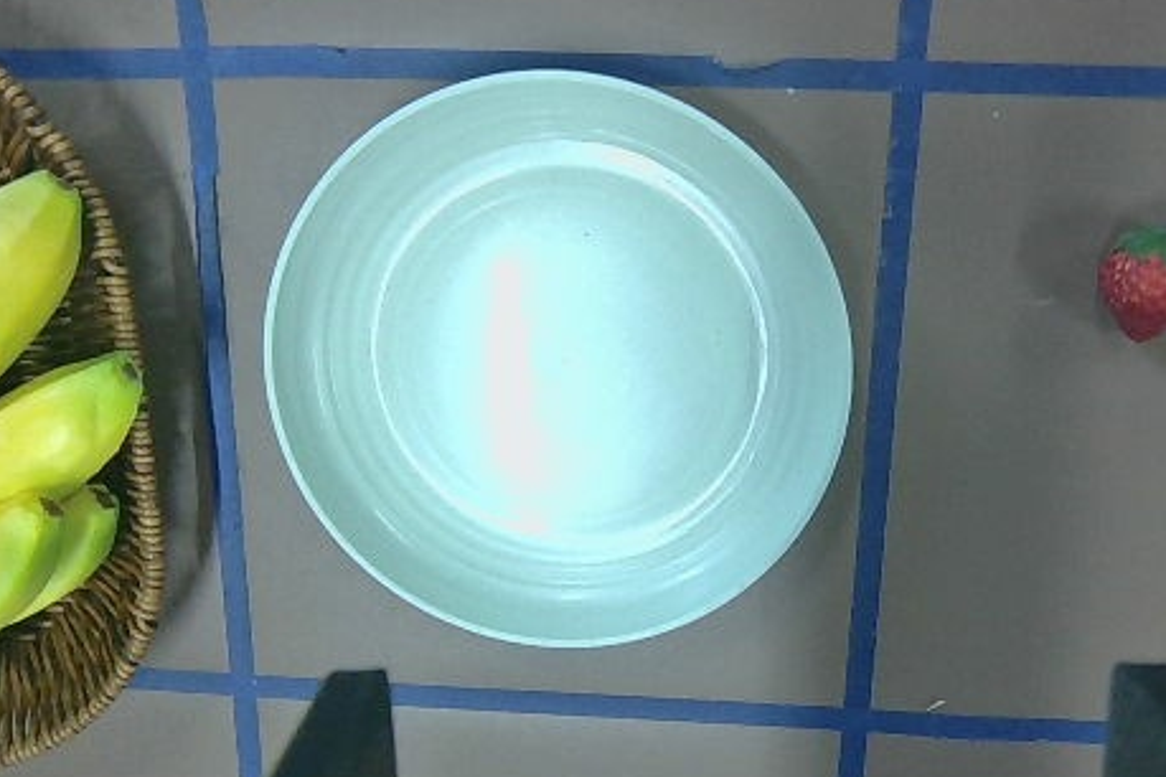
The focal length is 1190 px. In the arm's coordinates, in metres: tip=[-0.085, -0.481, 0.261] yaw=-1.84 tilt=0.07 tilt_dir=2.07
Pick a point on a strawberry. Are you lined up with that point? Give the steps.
Strawberry: pixel (1154, 283)
Where the gripper would land: (751, 330)
Gap right in the picture ≈ 0.126 m
Gap up in the picture ≈ 0.018 m
Picture right, in the arm's axes = (cos(yaw), sin(yaw)) = (cos(-1.84), sin(-1.84)) = (-0.266, -0.964)
Picture up, in the arm's axes = (-sin(yaw), cos(yaw)) = (0.964, -0.266)
Move = gap right × picture right + gap up × picture up = 0.126 × (-0.266, -0.964) + 0.018 × (0.964, -0.266) = (-0.016, -0.126) m
New position = tip + move = (-0.085, -0.481) + (-0.016, -0.126) = (-0.101, -0.607) m
Distance to move = √((-0.016)² + (-0.126)²) = 0.127 m
Lined up (within 0.02 m)? 0.127 ≥ 0.02, so no
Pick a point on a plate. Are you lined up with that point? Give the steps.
Plate: pixel (560, 338)
Where the gripper would land: (751, 330)
Gap right in the picture ≈ -0.066 m
Gap up in the picture ≈ -0.004 m
Picture right, in the arm's axes = (cos(yaw), sin(yaw)) = (cos(-1.84), sin(-1.84)) = (-0.266, -0.964)
Picture up, in the arm's axes = (-sin(yaw), cos(yaw)) = (0.964, -0.266)
Move = gap right × picture right + gap up × picture up = -0.066 × (-0.266, -0.964) + (-0.004) × (0.964, -0.266) = (0.014, 0.065) m
New position = tip + move = (-0.085, -0.481) + (0.014, 0.065) = (-0.071, -0.416) m
Distance to move = √(0.014² + 0.065²) = 0.066 m
Lined up (within 0.02 m)? 0.066 ≥ 0.02, so no
